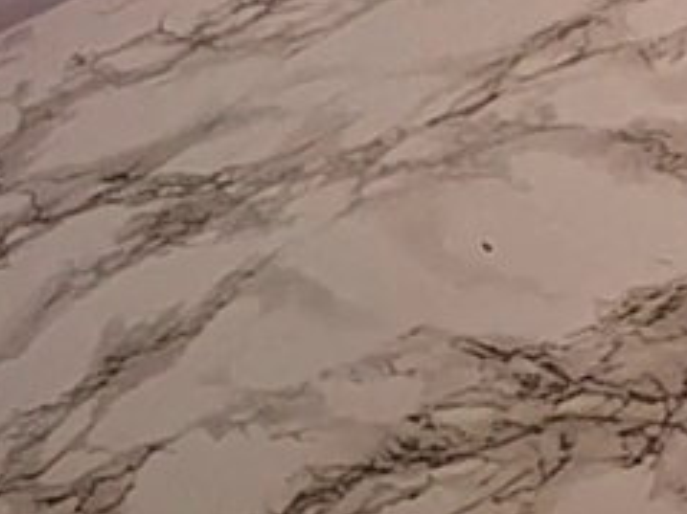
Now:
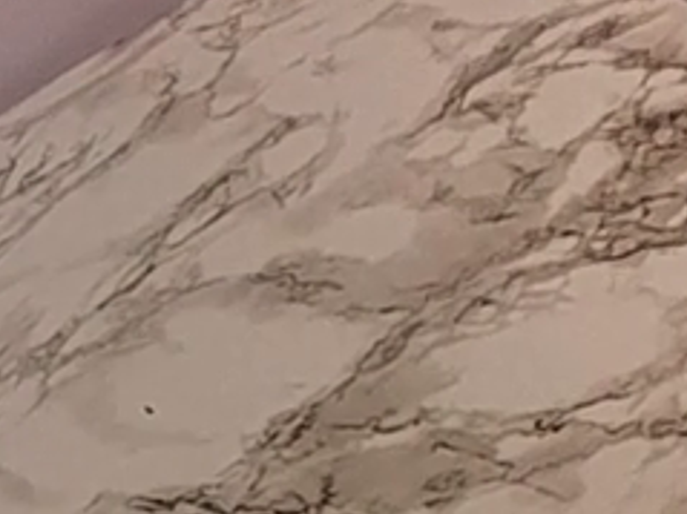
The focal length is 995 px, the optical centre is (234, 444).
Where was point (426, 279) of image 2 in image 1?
out of view
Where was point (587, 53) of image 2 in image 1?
out of view
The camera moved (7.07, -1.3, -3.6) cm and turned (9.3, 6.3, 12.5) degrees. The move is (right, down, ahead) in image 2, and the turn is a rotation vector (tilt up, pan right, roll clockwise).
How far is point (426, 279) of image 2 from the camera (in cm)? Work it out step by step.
In image 1: out of view, so can't triangulate
Depth ≈ 34.8 cm
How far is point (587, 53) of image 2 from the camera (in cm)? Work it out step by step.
In image 1: out of view, so can't triangulate
Depth ≈ 37.7 cm
